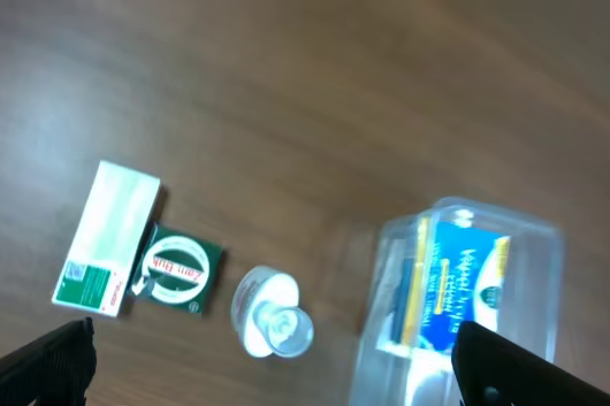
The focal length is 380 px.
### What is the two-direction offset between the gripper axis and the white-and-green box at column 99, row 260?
Go 14.3cm to the left and 10.0cm down.

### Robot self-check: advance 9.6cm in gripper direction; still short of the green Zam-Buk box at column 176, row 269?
Yes

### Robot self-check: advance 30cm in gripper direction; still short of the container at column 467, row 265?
No

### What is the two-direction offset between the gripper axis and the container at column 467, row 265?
In gripper coordinates, pointing the fingers straight at the container at column 467, row 265 calls for a shift of 16.4cm to the right and 11.1cm down.

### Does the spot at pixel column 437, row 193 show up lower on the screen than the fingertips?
No.

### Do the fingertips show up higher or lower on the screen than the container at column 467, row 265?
In the 2D image, the fingertips appear lower than the container at column 467, row 265.

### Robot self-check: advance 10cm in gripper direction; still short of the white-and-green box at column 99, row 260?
Yes

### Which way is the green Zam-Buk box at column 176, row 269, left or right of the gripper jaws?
From what I can see, left.

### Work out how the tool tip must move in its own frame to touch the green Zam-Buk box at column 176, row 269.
Move the gripper 8.4cm to the left, 11.5cm down and 19.1cm forward.

